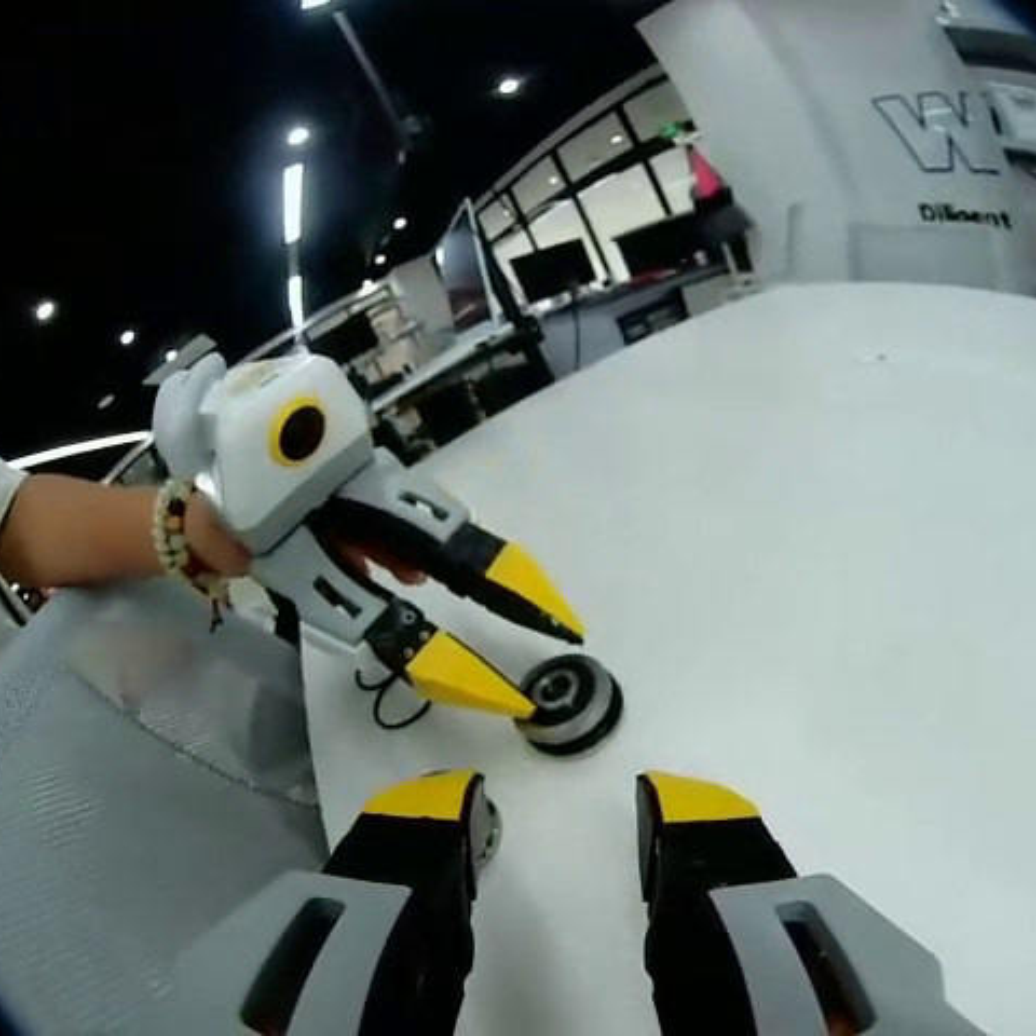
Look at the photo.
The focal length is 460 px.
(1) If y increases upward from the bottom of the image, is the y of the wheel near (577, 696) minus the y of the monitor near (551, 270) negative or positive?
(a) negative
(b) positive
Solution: a
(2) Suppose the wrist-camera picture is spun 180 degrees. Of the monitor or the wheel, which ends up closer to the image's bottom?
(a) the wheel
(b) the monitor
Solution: b
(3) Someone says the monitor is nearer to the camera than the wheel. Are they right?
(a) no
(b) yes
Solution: a
